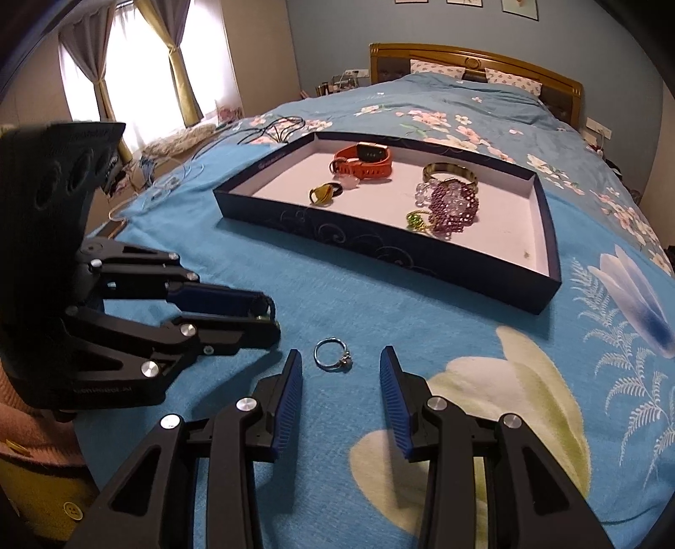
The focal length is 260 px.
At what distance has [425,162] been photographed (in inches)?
10.58

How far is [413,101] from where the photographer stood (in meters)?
0.736

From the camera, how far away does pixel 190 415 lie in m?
0.117

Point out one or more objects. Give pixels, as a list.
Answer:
- silver ring (333, 355)

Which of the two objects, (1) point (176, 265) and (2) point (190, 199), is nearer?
(1) point (176, 265)

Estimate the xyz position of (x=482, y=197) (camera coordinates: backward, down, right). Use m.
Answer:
(-0.222, -0.096, 0.146)

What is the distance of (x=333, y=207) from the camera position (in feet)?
0.744

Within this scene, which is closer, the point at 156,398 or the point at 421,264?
the point at 156,398

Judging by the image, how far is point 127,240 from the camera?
0.836ft

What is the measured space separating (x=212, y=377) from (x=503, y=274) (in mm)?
180

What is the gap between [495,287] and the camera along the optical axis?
139mm

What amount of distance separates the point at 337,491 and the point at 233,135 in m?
1.105

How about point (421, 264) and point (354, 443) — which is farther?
point (421, 264)

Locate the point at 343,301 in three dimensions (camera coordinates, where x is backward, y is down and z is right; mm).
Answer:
(-159, 5, 2)

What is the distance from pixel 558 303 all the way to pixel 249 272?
0.753 ft

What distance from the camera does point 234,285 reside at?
17.8cm

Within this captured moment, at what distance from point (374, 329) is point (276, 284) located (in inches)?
2.95

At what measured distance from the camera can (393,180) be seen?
251mm
